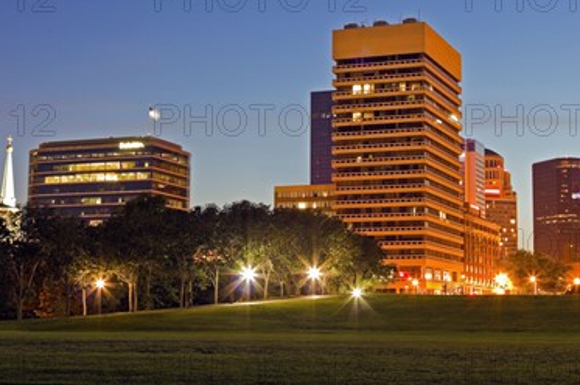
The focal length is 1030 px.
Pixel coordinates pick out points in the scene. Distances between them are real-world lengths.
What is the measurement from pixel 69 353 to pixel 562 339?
3639 centimetres

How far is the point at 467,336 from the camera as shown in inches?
2971

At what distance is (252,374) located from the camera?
114 feet

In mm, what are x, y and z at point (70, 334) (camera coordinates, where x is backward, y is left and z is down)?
(-76167, 16081, 10440)

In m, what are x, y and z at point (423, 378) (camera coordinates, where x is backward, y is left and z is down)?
(-33.56, -4.34, 6.04)

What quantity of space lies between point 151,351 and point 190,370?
489 inches

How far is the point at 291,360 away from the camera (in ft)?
136

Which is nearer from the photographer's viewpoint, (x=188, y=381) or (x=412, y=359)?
(x=188, y=381)

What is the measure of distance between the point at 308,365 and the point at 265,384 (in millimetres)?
7548

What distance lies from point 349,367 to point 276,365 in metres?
2.84

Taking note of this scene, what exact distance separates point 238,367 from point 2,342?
25.8m

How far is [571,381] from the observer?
108 ft

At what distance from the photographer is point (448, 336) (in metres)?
74.9

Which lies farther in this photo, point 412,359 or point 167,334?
point 167,334

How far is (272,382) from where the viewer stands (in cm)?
3189

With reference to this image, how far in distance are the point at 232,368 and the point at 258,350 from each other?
1248 cm

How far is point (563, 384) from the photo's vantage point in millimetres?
31776

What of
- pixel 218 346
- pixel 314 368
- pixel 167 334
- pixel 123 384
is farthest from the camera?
pixel 167 334

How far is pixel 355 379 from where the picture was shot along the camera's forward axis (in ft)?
108

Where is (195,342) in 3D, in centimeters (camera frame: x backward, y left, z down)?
(-6025, 551, 873)

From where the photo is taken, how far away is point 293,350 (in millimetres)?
50156

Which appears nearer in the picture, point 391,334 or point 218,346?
point 218,346

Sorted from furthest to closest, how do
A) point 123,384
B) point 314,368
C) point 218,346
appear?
point 218,346 → point 314,368 → point 123,384
